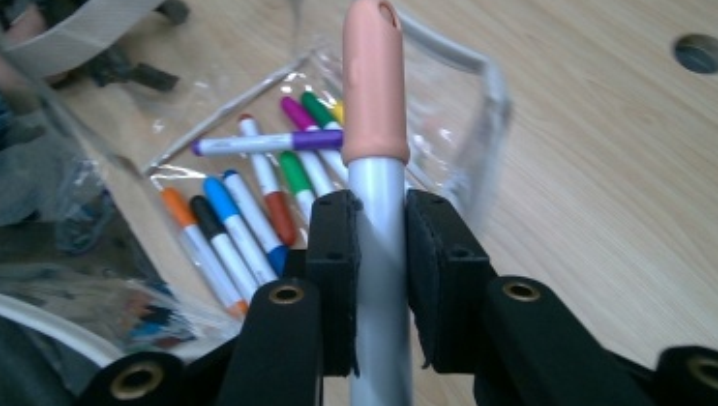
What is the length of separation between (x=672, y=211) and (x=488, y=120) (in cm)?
28.7

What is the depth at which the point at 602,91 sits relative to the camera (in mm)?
396

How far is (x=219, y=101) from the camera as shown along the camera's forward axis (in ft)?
1.351

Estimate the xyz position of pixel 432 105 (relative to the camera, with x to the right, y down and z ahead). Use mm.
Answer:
(68, -91, 394)

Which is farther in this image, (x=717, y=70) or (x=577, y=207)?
(x=717, y=70)

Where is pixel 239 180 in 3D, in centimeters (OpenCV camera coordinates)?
(-10.4, -1.9, 36.1)

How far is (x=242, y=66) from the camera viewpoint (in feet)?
1.403

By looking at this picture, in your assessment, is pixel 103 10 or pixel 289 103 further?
pixel 289 103

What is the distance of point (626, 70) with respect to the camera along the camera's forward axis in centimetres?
40.4

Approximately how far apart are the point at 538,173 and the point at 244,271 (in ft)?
0.853

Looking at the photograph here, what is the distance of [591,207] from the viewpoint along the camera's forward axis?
1.158 ft

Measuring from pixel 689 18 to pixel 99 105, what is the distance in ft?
1.968

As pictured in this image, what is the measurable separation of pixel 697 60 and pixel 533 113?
0.168 meters

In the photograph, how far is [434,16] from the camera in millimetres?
441

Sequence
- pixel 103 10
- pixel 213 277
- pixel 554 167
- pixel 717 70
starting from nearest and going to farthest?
pixel 103 10 < pixel 213 277 < pixel 554 167 < pixel 717 70

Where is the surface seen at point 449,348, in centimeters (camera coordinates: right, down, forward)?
(1.6, 2.5, 7.4)

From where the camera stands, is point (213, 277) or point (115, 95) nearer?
point (213, 277)

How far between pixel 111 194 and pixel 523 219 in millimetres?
364

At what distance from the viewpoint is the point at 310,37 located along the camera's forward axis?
43.6 cm

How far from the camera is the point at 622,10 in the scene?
1.419 feet

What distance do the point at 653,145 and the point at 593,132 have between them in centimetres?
4.9

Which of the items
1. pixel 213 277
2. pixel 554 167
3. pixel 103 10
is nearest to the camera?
pixel 103 10

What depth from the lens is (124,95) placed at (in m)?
0.420
